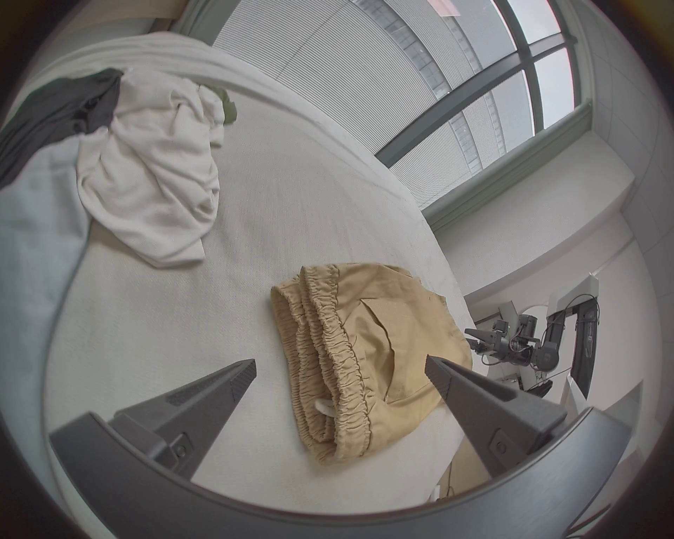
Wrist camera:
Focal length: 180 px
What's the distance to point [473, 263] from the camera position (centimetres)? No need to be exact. 152cm
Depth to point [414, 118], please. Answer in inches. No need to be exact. 39in
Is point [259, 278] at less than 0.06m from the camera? no
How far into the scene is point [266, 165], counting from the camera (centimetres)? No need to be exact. 23cm
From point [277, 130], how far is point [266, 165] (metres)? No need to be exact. 0.15m
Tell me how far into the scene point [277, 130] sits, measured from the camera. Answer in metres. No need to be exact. 0.30m
